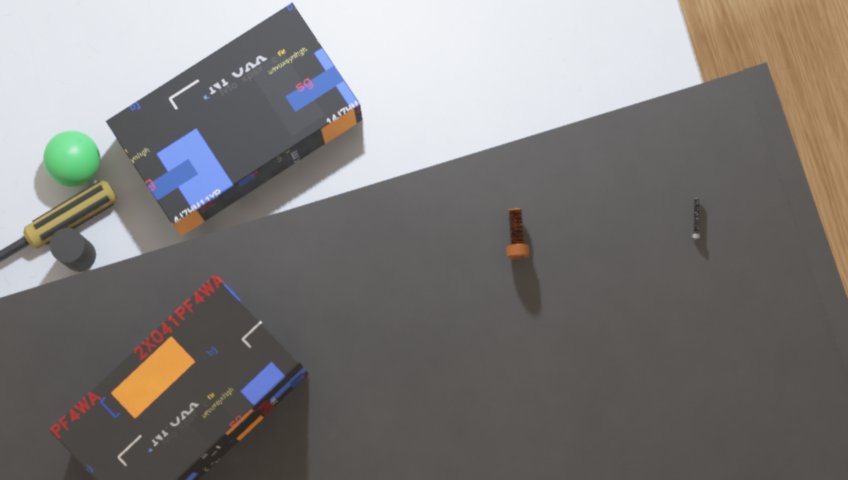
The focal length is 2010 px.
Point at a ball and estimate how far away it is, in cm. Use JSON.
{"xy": [71, 158], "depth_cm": 149.9}
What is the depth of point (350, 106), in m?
1.49
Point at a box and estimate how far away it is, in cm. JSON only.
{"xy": [236, 119], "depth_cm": 148.5}
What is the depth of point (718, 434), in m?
1.11
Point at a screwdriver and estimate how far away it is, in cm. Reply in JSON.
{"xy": [64, 217], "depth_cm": 151.5}
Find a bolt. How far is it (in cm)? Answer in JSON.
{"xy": [516, 236], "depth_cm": 112.1}
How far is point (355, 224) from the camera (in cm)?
113.2
